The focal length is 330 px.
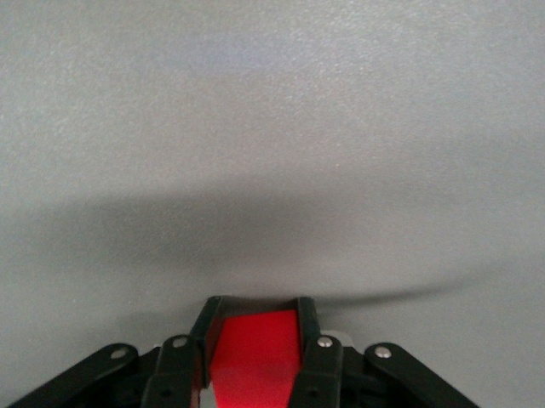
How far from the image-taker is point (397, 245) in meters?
0.149

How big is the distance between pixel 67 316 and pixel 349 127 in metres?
0.155

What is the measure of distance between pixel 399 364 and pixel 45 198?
0.504ft

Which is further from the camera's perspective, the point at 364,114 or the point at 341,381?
the point at 364,114

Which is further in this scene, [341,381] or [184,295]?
[184,295]

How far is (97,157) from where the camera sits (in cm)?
13.9

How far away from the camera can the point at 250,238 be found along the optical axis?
147 mm

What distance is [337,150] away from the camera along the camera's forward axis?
0.140 metres

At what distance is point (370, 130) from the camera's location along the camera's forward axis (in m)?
0.139

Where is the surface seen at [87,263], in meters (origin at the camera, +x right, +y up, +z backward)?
(-0.085, -0.026, -0.148)

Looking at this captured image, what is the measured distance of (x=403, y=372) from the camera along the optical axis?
0.323ft

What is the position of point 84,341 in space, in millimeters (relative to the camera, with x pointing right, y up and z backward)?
(-91, -65, -156)

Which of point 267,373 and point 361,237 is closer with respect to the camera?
point 267,373

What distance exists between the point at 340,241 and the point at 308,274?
0.068ft

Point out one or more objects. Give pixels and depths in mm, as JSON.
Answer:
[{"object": "red cube", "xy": [254, 358], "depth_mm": 124}]

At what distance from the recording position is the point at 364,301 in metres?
0.154

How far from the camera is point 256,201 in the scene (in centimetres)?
14.4
